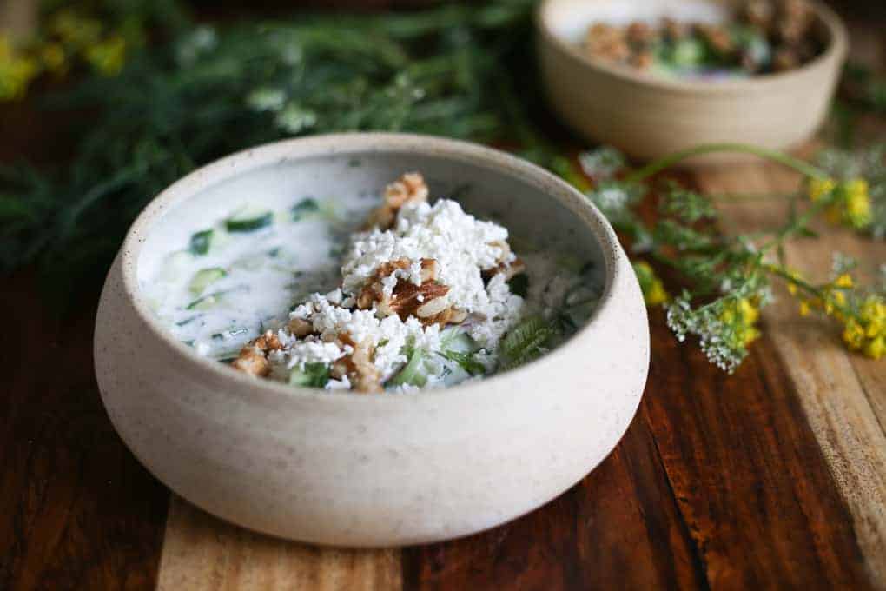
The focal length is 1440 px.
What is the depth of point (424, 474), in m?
0.386
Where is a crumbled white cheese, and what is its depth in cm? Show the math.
Position in the image: (393, 332)
Endpoints: (271, 361), (505, 245)
Span in the image = √((505 - 271)² + (361 - 245)²) = 261 px
Actual span ≈ 8.0 cm
Distance from the camera = focal length × actual span / span in the image = 1440 × 8.0 / 261 = 44.1 cm
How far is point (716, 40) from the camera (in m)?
0.630
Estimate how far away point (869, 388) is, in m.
0.483
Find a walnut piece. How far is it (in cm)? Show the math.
Position in the image: (399, 199)
Endpoints: (369, 227), (423, 176)
Span in the image = √((423 - 369)² + (227 - 176)²) = 74 px
Actual span ≈ 2.4 cm
Distance from the camera = focal length × actual span / span in the image = 1440 × 2.4 / 74 = 46.7 cm
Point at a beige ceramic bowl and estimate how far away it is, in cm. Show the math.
Position in the image: (369, 435)
Endpoints: (99, 377), (644, 364)
Span in the image = √((644 - 99)² + (377 - 364)²) = 545 px
Actual span ≈ 15.0 cm
Distance from the camera = focal length × actual span / span in the image = 1440 × 15.0 / 545 = 39.6 cm
